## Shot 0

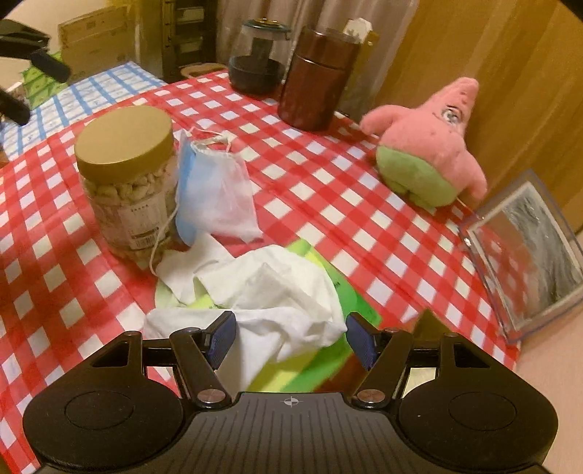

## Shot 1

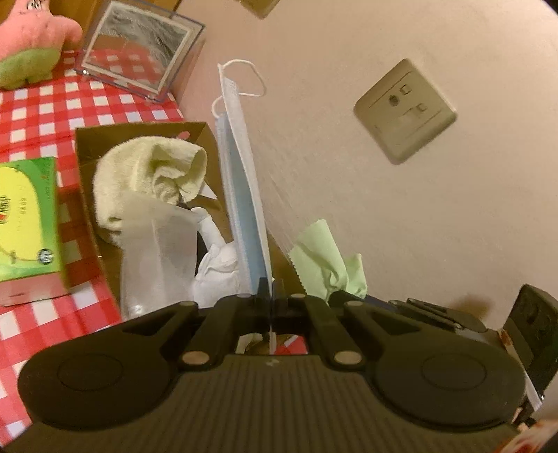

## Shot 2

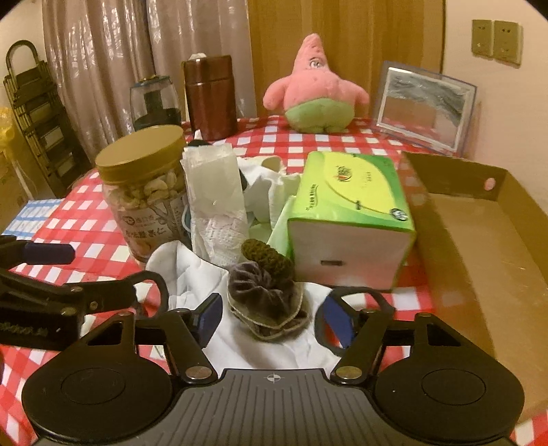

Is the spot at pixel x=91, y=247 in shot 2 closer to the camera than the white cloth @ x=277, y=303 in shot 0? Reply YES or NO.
NO.
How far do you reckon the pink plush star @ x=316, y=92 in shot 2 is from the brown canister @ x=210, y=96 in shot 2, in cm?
22.4 centimetres.
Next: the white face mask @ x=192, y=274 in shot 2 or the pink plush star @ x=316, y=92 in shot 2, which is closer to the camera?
The white face mask.
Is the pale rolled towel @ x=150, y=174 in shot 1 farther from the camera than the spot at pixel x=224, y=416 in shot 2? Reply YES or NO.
YES.
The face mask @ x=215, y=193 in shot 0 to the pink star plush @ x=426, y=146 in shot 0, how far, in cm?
30.6 centimetres.
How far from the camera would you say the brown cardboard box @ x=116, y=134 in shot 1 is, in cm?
29.8 centimetres.
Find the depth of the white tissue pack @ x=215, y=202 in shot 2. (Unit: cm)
22.3 centimetres.
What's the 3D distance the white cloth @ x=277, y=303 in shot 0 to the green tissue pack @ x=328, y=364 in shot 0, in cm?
5.6 centimetres.
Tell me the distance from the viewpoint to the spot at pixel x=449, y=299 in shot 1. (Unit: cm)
24.5 centimetres.
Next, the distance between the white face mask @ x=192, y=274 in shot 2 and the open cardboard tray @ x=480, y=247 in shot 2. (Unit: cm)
33.7 centimetres.
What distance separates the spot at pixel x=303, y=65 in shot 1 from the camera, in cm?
30.1 centimetres.
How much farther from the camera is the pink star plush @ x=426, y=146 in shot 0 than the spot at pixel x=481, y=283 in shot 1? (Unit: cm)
12.9 centimetres.
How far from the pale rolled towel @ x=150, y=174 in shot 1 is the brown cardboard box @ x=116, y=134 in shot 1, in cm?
9.4 centimetres.
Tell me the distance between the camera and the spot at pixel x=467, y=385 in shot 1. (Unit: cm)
3.8 centimetres.
